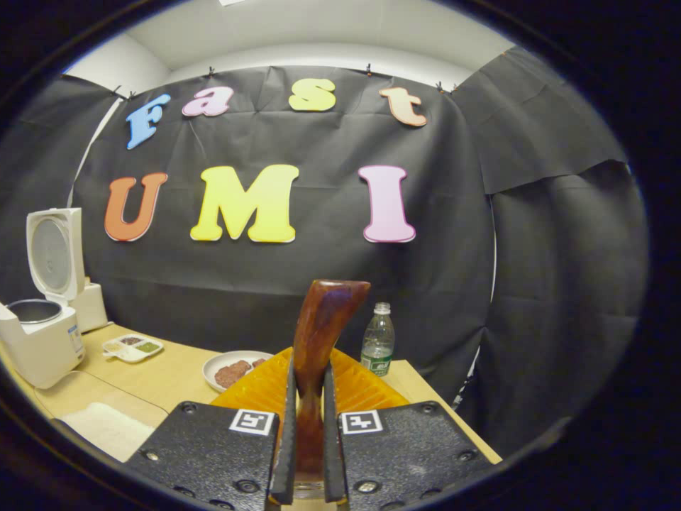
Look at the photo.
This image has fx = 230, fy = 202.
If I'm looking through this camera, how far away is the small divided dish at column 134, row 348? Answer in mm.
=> Approximately 349 mm
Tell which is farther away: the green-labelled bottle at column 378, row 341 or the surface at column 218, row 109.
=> The surface at column 218, row 109
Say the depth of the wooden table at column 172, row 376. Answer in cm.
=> Approximately 32.2 cm
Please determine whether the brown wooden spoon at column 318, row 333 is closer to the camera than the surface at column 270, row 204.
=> Yes
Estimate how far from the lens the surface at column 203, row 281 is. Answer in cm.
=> Approximately 62.0 cm
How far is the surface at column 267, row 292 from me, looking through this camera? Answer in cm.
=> Approximately 64.3 cm
